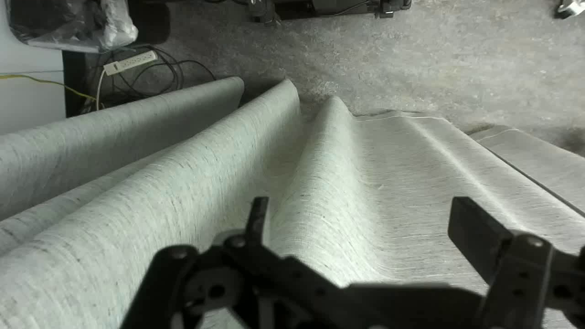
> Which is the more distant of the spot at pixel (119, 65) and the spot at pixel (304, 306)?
The spot at pixel (119, 65)
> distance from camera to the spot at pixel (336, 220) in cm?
Roughly 43.9 cm
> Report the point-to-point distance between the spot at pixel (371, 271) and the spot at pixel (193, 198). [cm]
Roughly 25.3 cm
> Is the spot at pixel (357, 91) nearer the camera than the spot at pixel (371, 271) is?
No
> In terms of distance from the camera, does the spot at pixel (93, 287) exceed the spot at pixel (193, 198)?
No
